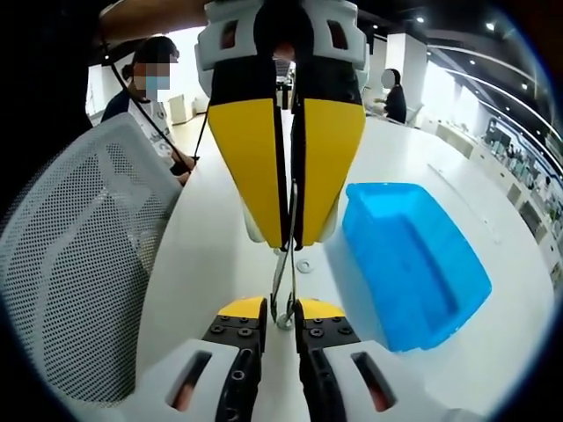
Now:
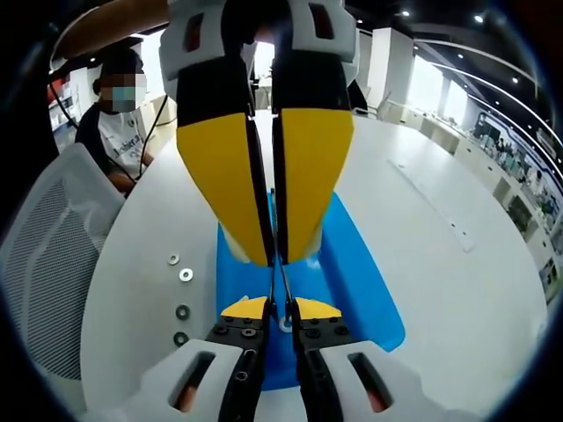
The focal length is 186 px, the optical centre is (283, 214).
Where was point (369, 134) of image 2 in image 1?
[405, 138]
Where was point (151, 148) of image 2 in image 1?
hidden
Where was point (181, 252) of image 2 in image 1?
hidden
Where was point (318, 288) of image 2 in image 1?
[421, 264]
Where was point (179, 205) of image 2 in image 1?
hidden
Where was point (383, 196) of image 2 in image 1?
[436, 194]
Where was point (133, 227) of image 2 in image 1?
[207, 213]
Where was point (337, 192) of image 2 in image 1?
hidden
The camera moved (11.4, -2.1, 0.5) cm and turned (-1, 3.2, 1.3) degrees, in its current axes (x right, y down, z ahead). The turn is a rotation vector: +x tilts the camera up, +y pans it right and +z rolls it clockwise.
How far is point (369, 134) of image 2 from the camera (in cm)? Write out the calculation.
Same point in image 1: (405, 138)
Lens distortion: too large to triangulate
Depth ≈ 54.6 cm
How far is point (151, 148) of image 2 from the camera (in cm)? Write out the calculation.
Same point in image 1: hidden, so can't triangulate
Depth ≈ 218.0 cm
